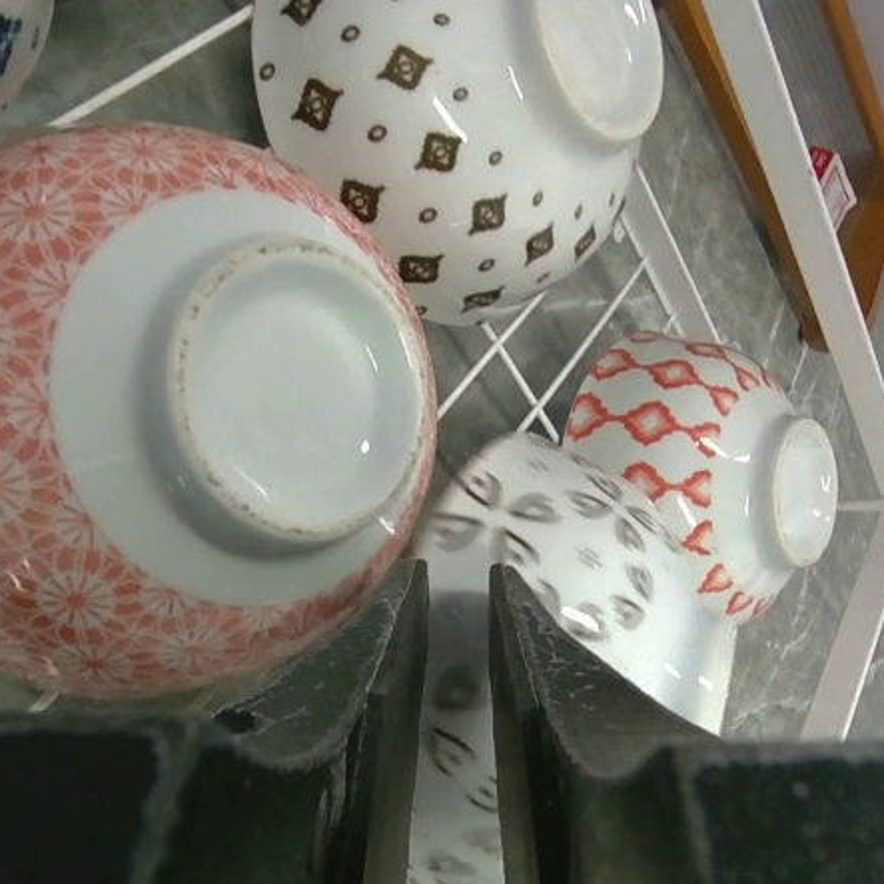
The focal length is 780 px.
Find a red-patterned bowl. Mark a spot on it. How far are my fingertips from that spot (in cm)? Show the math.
Where the fingertips would meet: at (469, 583), depth ~ 14.9 cm
Red-patterned bowl: at (130, 374), depth ~ 10.6 cm
Forward = object depth - fingertip depth = 10.6 - 14.9 = -4.3 cm
Right of the fingertips ~ -4.6 cm
Down from the fingertips ~ -3.4 cm
Straight-line distance = sqrt(forward**2 + right**2 + down**2) = sqrt((-4.3)**2 + (-4.6)**2 + (-3.4)**2) = 7.2 cm
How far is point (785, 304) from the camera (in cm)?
47.6
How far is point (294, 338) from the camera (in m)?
0.12
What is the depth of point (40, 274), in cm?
10.2
